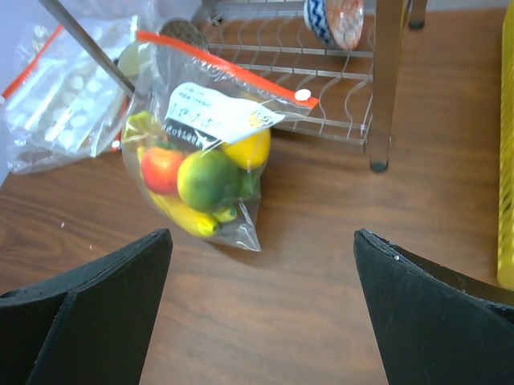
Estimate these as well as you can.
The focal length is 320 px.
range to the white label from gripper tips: 9 inches
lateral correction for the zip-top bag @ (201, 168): left
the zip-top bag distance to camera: 13 inches
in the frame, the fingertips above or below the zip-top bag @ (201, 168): below
